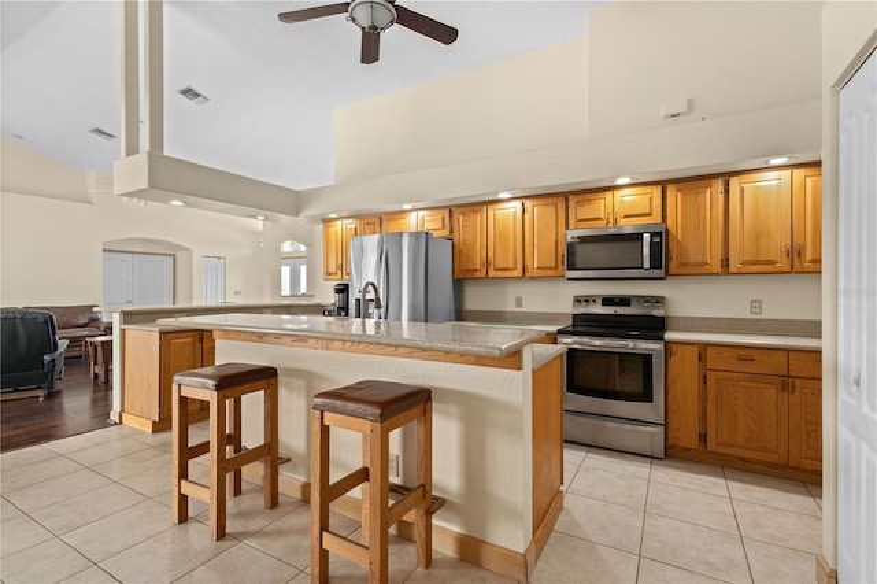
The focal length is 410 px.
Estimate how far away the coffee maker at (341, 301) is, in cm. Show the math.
Opposite edges: (341, 282), (341, 316)
Physical size ≈ 38.7 cm
Apparent size = 316 - 282 = 34 px
Distance from the camera = focal length · physical size / apparent size = 410 · 38.7 / 34 = 466.7 cm
